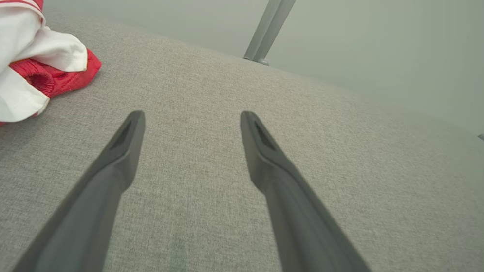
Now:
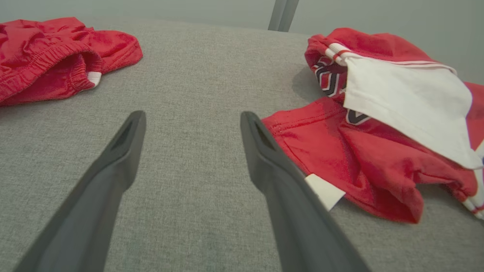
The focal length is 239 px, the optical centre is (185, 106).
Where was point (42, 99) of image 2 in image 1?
out of view
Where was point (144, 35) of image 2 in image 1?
[113, 48]
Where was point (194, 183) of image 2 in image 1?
[140, 267]
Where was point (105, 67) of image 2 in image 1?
[56, 89]
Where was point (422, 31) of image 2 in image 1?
[384, 81]
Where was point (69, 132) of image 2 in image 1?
out of view
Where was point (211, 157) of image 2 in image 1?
[165, 230]
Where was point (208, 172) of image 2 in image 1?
[159, 251]
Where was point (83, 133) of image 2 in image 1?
[9, 181]
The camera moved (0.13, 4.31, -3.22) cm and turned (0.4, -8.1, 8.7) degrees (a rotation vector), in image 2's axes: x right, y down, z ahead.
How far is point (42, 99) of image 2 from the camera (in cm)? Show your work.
Match in image 1: out of view, so can't triangulate
Depth by eye ~ 22.0 cm
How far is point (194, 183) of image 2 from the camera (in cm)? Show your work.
Match in image 1: (140, 267)
Lens distortion: small
Without the rotation = (140, 267) rotated by (-0.4, 8.1, -8.7) degrees = (199, 270)
Disparity in y = 270 - 183 = 87 px
Pixels from centre = 270 - 106 = 164 px
Depth = (focal length * move down - pixels from centre * move ahead) / disparity = (239 * 4.31 - 164 * (-3.22)) / 87 = (1030.09 - (-528.08)) / 87 = 1558.17 / 87 = 17.9 cm
